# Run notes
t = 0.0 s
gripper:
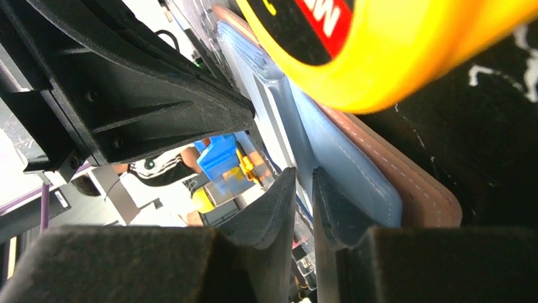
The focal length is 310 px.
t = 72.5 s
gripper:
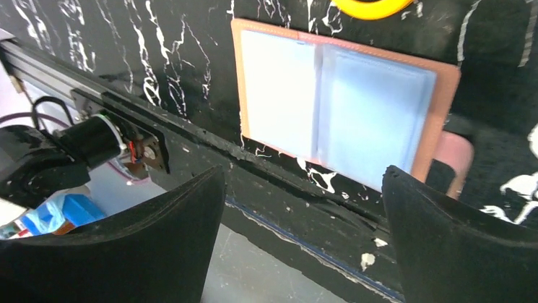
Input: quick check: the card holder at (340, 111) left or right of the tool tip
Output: Right
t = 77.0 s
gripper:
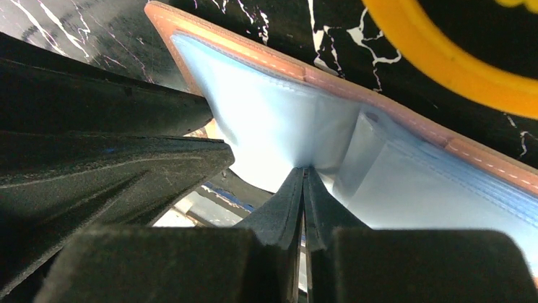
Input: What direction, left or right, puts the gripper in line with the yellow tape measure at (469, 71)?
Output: Right
